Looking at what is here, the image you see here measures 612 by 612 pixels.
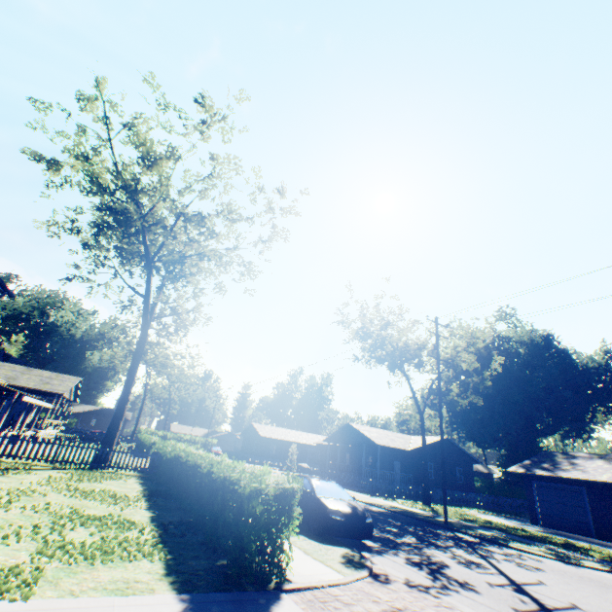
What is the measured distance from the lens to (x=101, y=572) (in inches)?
216

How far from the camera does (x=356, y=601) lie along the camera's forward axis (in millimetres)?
5721

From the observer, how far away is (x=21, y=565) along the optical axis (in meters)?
5.31

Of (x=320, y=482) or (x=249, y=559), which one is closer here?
(x=249, y=559)

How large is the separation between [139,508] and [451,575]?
31.6ft

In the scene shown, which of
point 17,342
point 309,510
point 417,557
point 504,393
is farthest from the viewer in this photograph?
point 17,342

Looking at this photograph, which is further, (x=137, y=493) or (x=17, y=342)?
(x=17, y=342)

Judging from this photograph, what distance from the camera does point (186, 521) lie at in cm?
954

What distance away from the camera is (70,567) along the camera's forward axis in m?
5.50

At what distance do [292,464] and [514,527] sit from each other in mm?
27627

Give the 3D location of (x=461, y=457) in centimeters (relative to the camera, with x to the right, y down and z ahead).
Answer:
(1938, 1891, 3875)

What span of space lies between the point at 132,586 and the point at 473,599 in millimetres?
6858

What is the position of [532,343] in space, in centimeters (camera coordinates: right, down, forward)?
(3493, 588, 4780)

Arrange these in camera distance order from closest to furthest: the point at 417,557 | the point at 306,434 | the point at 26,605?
the point at 26,605
the point at 417,557
the point at 306,434

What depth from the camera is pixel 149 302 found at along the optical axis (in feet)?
71.2

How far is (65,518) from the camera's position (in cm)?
822

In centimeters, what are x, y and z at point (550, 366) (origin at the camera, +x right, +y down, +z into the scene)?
(3821, 947, 4856)

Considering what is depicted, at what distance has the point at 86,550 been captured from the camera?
20.5ft

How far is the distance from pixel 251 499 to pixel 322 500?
5333 millimetres

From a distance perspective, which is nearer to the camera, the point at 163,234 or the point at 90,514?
the point at 90,514

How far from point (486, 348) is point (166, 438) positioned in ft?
241

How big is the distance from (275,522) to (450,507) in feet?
94.7

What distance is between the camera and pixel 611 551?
52.7ft
